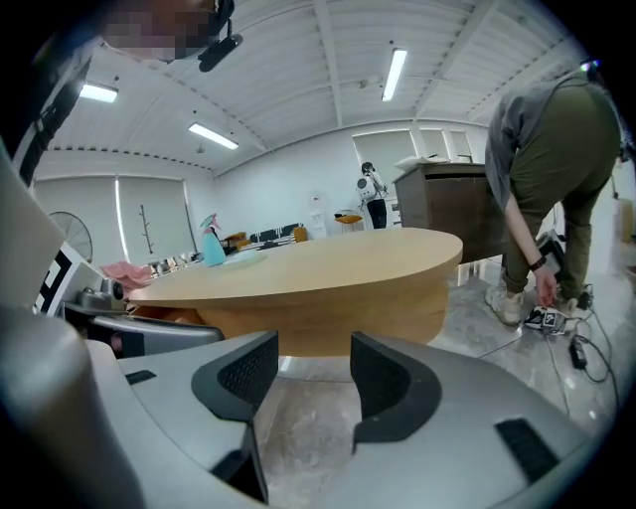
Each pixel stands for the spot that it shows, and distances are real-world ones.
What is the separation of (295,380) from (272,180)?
4.016m

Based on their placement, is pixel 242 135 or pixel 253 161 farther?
pixel 253 161

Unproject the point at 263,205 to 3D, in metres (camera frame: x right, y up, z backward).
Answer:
(-1.341, 1.388, -3.680)

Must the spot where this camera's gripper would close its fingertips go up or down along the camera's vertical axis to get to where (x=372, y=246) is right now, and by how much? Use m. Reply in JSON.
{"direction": "up", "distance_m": 0.077}

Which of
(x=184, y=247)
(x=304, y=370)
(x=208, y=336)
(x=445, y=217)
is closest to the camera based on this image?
(x=208, y=336)

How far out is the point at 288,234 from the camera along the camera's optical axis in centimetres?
374.9

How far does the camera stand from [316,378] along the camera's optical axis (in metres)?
0.458

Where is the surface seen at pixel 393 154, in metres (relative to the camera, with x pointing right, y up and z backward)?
(1.889, 2.521, -2.967)

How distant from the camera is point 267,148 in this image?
3.154 meters

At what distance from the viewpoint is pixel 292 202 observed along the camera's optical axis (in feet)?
11.652

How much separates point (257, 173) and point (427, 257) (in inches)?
171.22

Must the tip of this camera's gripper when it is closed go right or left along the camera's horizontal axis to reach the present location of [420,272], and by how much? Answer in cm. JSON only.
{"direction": "right", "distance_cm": 10.6}

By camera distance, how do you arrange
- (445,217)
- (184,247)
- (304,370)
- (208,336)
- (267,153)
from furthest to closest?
(267,153) → (184,247) → (445,217) → (304,370) → (208,336)

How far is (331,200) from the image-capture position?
3.396m

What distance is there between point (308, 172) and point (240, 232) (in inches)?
95.96

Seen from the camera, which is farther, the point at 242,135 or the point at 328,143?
the point at 328,143

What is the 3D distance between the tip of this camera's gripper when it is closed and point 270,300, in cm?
6.1

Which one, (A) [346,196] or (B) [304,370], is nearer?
(B) [304,370]

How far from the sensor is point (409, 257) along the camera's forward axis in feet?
0.539

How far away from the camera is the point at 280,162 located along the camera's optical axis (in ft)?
10.999

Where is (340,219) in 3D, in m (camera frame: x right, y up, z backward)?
(0.534, 0.831, -3.090)

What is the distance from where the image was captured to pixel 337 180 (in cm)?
327.5

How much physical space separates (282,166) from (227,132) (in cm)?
151.0

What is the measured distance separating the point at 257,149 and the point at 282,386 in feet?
14.752

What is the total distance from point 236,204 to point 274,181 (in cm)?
129.8

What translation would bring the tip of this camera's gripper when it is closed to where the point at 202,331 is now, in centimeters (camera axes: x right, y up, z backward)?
(-11.5, -2.6, -2.4)

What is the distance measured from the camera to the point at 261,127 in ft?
8.174
